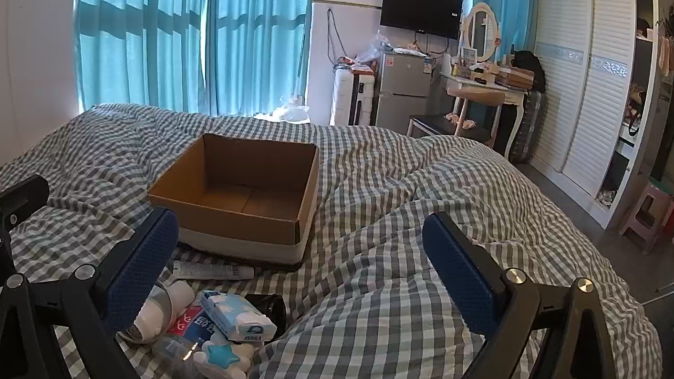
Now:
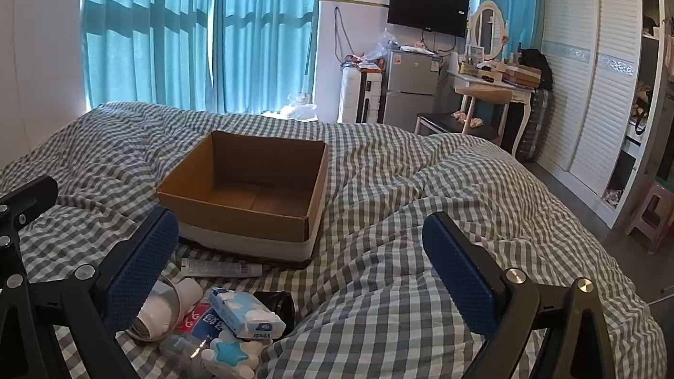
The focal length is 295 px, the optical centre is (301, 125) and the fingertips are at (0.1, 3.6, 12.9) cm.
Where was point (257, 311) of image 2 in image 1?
[248, 314]
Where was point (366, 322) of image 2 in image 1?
[356, 325]
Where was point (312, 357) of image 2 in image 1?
[303, 359]
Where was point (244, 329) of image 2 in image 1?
[235, 332]
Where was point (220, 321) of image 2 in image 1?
[211, 324]
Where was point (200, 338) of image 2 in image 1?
[191, 341]
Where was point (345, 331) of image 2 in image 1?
[336, 334]
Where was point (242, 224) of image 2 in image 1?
[233, 227]
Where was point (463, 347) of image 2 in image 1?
[454, 349]
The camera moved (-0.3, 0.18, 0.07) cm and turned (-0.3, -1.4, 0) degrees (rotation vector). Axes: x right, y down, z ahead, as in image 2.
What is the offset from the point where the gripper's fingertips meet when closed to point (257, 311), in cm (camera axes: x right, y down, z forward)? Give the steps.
In image 1: (248, 314)
Lens distortion: too large to triangulate
Depth: about 23.8 cm
Right of the camera: about -4.2 cm
Down from the camera: about 17.7 cm
From the fingertips = (right, down, depth) - fingertips = (-4.2, 17.7, 23.8) - (0.1, 3.6, 12.9) = (-4.3, 14.1, 10.9) cm
Is that point where the fingertips would close? no
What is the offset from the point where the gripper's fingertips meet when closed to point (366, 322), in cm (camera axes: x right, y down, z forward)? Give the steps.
In image 1: (356, 325)
Lens distortion: too large to triangulate
Depth: about 20.6 cm
Right of the camera: about 5.5 cm
Down from the camera: about 16.8 cm
From the fingertips = (right, down, depth) - fingertips = (5.5, 16.8, 20.6) - (0.1, 3.6, 12.9) = (5.4, 13.2, 7.7) cm
Is that point where the fingertips would close? no
